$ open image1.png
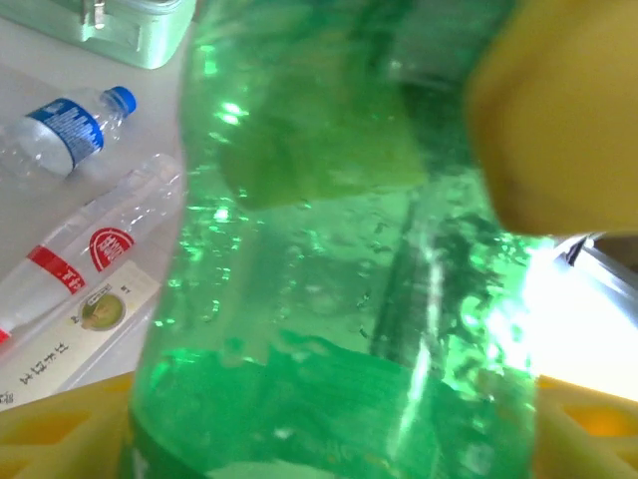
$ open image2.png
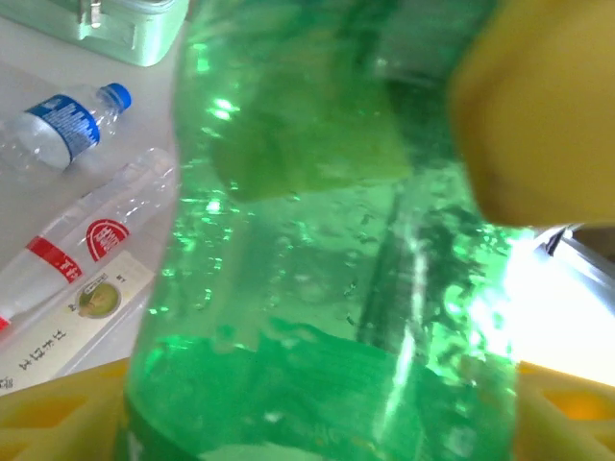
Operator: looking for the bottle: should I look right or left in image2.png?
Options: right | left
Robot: left
